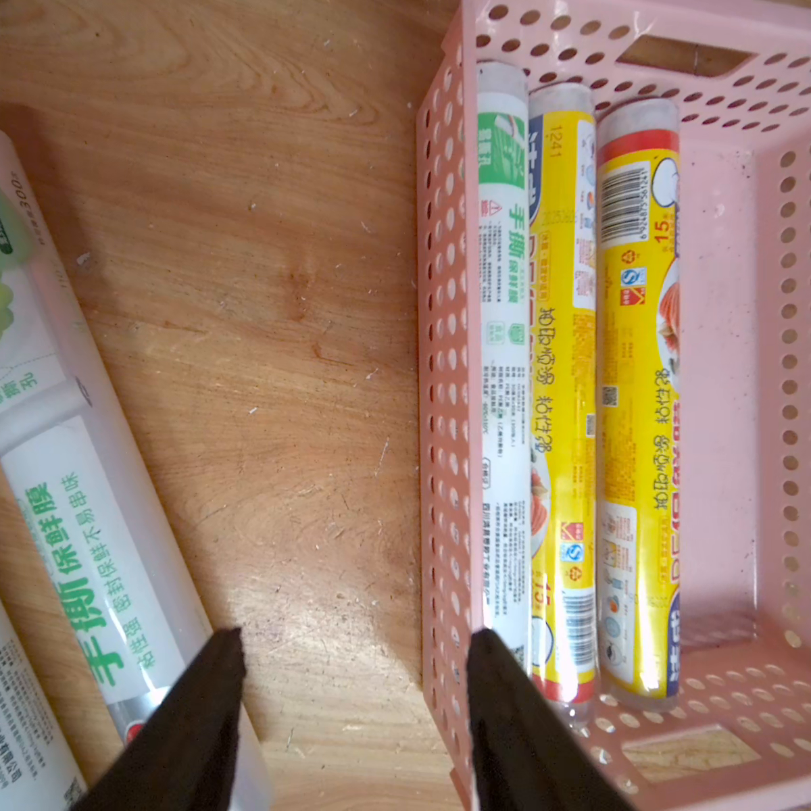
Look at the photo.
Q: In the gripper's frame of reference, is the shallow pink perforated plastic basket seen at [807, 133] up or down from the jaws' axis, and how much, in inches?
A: Go 3.8 inches up.
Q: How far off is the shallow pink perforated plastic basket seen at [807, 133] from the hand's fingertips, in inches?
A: Distance is 14.9 inches.
